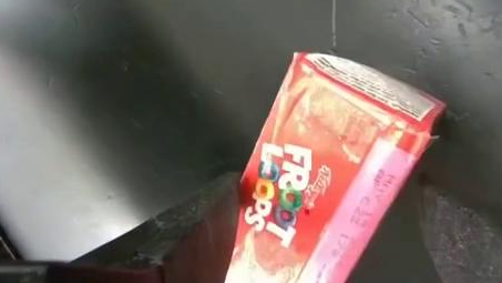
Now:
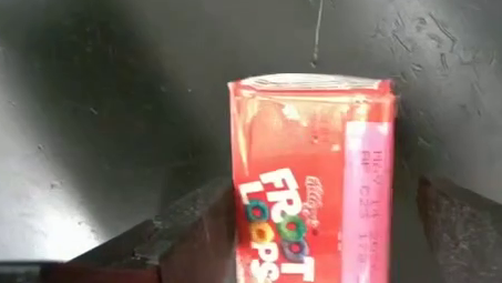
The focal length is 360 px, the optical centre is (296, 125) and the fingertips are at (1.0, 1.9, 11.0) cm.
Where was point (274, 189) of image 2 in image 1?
[291, 161]
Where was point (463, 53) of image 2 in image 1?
[482, 21]
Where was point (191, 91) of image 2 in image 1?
[221, 94]
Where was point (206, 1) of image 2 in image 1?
[223, 5]
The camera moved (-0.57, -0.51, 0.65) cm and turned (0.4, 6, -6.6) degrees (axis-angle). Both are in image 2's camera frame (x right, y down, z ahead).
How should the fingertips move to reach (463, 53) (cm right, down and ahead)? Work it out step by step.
In image 1: (482, 21)
Lens distortion: small
With the camera's turn undone = (482, 21) rotated by (-0.4, -6, 6.6) degrees = (446, 47)
Disparity in x = 446 - 463 = -17 px
Pixels from centre = 446 - 296 = 150 px
Depth = (focal length * move right - pixels from centre * move ahead) / disparity = (360 * (-0.57) - 150 * 0.65) / (-17) = (-205.2 - 97.5) / (-17) = -302.7 / (-17) = 17.8 cm
Right of the camera = (x - centre x) * depth / focal length = (463 - 296) * 17.8 / 360 = 8.3 cm
Down from the camera = (y - centre y) * depth / focal length = (53 - 125) * 17.8 / 360 = -3.6 cm
From the fingertips = (right, down, depth) - fingertips = (8.3, -3.6, 17.8) - (1.0, 1.9, 11.0) = (7.3, -5.5, 6.8) cm
Between the fingers? no
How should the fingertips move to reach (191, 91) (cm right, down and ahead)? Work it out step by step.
In image 1: (221, 94)
Lens distortion: small
With the camera's turn undone = (221, 94) rotated by (-0.4, -6, 6.6) degrees = (185, 85)
Disparity in x = 185 - 191 = -6 px, too small to triangulate
Depth by eye ~ 22.4 cm
Right of the camera = (x - centre x) * depth / focal length = (191 - 296) * 22.4 / 360 = -6.5 cm
Down from the camera = (y - centre y) * depth / focal length = (91 - 125) * 22.4 / 360 = -2.1 cm
From the fingertips = (right, down, depth) - fingertips = (-6.5, -2.1, 22.4) - (1.0, 1.9, 11.0) = (-7.5, -4.0, 11.4) cm
Between the fingers? no
